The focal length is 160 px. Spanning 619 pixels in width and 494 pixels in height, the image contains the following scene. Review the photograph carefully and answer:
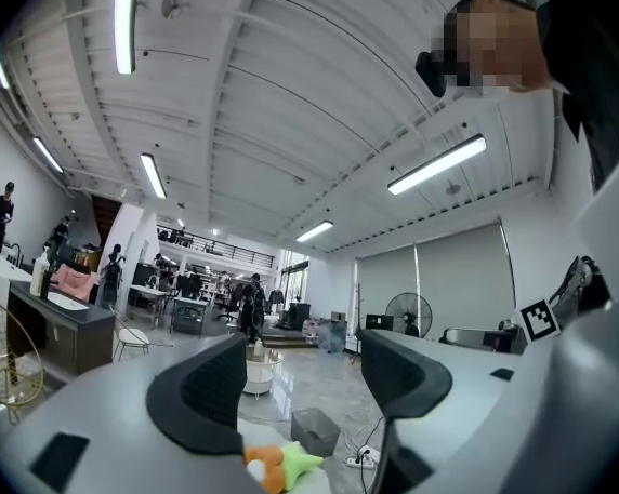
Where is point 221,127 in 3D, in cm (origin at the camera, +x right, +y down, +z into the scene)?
(-101.7, -142.4, 153.1)

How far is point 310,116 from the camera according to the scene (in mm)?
1429

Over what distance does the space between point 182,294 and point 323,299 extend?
3.895m

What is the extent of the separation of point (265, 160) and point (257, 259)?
5.146 meters

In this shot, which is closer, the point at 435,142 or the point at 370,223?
the point at 435,142

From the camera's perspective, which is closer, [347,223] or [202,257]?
[347,223]

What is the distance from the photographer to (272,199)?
9.502 feet

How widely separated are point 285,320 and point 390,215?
4425 mm

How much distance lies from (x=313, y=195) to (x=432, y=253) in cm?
256.4

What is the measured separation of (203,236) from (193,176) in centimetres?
434.6

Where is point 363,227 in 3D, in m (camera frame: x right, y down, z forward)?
(1.193, -0.439, 3.543)

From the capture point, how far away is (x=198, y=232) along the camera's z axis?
5.867m

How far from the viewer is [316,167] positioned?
2.090 metres

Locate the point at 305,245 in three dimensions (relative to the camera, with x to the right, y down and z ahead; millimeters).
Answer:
(-116, -33, 4905)

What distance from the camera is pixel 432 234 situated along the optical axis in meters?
2.755

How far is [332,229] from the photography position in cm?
380.2

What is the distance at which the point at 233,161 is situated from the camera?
2.059 meters

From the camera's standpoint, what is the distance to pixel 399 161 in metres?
1.792

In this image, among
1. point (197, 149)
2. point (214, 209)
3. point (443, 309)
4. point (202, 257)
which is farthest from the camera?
point (202, 257)

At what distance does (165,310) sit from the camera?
2.919 meters

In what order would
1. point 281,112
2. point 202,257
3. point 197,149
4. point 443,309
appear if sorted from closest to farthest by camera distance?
point 281,112
point 197,149
point 443,309
point 202,257

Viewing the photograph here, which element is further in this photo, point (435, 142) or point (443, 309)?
point (443, 309)

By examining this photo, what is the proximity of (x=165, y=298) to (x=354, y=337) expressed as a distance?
4.737 meters
